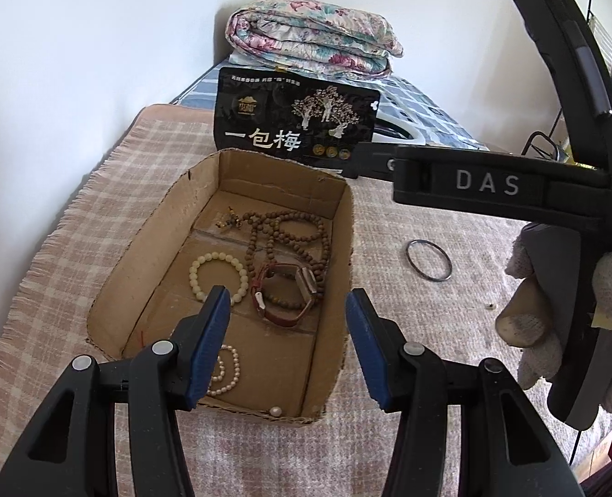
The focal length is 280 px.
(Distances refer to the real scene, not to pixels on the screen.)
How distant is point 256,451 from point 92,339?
0.463ft

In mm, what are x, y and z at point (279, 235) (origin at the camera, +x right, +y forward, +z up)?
(-28, 299, 14)

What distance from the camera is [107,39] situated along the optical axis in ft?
0.869

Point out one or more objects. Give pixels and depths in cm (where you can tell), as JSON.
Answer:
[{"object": "long wooden bead necklace", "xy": [285, 231]}, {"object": "bangle", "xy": [429, 260]}, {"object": "cream bead bracelet", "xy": [219, 274]}, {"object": "open cardboard box", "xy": [345, 248], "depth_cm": 25.9}, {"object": "red-strap watch", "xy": [285, 295], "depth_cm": 26.5}, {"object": "small pearl bracelet", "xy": [228, 373]}]

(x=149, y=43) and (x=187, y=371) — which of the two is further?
(x=149, y=43)

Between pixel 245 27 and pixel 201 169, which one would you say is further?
pixel 245 27

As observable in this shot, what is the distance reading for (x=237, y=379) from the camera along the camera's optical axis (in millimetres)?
201

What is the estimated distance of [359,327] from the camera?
0.102 m

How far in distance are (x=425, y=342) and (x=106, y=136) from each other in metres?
0.542

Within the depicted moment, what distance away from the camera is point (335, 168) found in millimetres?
419

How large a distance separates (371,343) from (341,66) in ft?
3.944

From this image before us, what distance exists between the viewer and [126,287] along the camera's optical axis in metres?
0.193

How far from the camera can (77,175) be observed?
0.992ft

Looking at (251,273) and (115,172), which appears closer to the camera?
(251,273)

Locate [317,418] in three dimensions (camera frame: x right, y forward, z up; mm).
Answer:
(9, 145, -100)

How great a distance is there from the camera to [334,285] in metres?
0.253

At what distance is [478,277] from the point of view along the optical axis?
33.7 centimetres

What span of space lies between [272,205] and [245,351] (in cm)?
18.9
